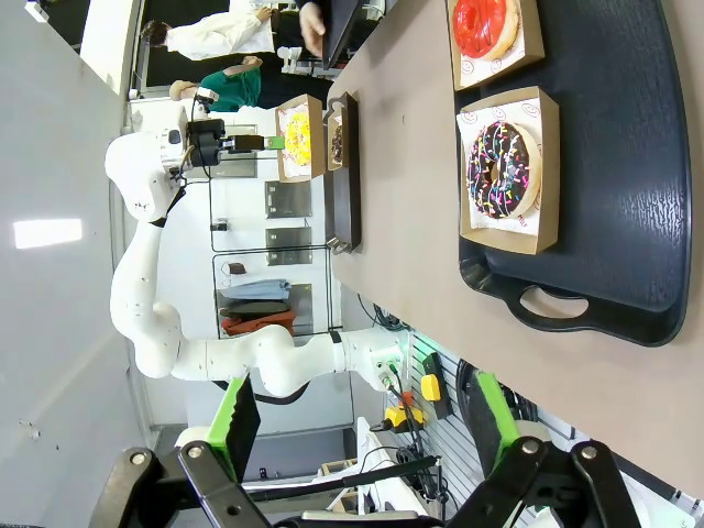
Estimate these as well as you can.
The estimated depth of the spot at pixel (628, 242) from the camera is 25 cm.
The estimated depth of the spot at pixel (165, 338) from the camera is 88 cm.
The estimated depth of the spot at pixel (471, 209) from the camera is 40 cm.
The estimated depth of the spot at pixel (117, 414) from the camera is 327 cm.
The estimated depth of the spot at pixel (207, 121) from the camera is 66 cm.
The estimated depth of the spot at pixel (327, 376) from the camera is 458 cm.
